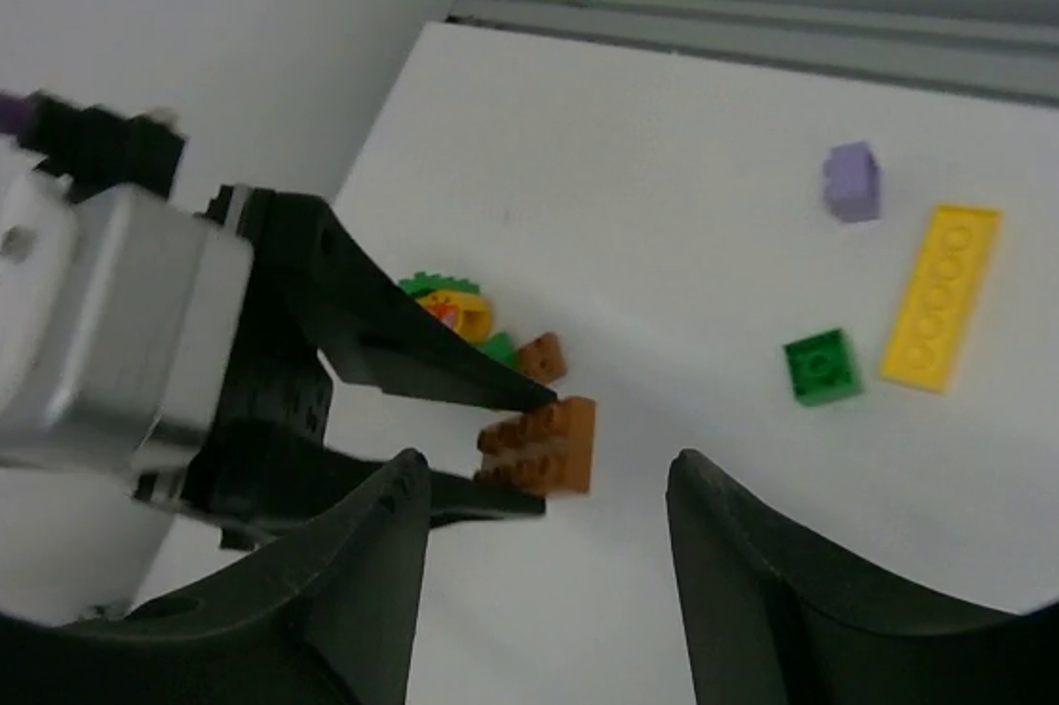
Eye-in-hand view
Q1. Tell me the width of the purple lego in the real world.
A1. 1 inch.

Q2. Estimate how far from the lens the purple lego is.
A2. 15 inches.

